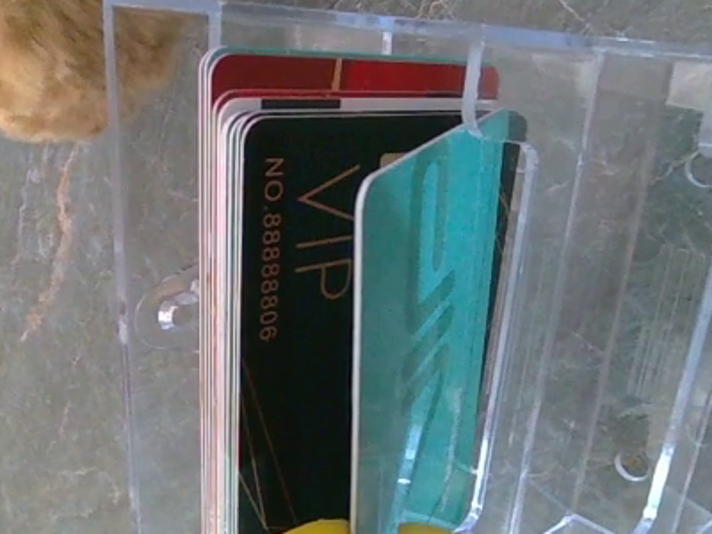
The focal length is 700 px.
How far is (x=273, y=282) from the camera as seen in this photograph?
95 millimetres

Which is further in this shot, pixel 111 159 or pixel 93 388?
pixel 93 388

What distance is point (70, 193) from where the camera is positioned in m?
0.315

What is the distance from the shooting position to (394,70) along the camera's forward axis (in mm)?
104

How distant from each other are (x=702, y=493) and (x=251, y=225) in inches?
5.04

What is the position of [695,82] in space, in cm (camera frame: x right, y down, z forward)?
(6.9, -3.8, 14.1)

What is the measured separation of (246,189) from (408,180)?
2.0 cm

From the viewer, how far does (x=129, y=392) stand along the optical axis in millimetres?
312

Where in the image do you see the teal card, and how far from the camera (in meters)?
[424,319], 0.099 meters

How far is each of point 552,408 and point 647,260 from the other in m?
0.047

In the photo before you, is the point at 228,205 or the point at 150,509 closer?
the point at 228,205

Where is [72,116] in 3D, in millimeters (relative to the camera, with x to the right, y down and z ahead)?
(-57, -30, 143)

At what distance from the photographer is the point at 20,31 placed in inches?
4.96

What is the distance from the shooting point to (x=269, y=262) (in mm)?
94

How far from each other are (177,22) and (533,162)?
8.6 centimetres

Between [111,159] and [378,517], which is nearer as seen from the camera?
[378,517]

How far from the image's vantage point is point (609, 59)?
0.150m

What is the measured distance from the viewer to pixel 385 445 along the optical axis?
0.090 m
